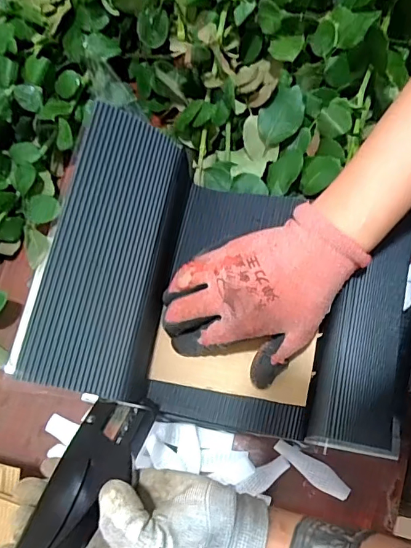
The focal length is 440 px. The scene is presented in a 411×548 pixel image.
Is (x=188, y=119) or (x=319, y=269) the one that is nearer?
(x=319, y=269)

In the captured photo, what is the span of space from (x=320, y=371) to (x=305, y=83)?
0.965 ft

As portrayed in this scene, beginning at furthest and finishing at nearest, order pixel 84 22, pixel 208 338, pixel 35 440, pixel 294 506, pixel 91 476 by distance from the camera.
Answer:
pixel 84 22, pixel 35 440, pixel 294 506, pixel 208 338, pixel 91 476

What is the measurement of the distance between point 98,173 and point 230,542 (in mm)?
279

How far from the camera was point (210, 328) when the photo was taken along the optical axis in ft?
1.135

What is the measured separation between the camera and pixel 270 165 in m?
0.447

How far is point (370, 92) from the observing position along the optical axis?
1.628 feet

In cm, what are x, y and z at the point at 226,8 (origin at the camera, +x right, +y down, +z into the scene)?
(2.5, -25.8, 49.5)

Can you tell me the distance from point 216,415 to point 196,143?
274 millimetres

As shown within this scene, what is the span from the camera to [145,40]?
0.528m

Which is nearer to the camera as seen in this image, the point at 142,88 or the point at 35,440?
the point at 35,440

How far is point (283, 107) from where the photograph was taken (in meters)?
0.447

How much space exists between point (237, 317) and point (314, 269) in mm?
64

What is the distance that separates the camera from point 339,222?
305 millimetres

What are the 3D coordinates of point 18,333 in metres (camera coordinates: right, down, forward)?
(-0.210, 0.071, 0.529)

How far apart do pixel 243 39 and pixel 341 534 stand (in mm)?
491

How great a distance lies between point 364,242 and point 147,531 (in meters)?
0.228

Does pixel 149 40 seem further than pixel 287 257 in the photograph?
Yes

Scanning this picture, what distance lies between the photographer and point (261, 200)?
423 mm

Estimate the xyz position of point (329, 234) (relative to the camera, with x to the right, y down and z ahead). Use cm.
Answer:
(8.6, -2.6, 30.6)

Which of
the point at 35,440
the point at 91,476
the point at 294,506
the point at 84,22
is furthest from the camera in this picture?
the point at 84,22

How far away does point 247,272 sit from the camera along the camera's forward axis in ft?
1.073

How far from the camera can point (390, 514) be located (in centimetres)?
40.6
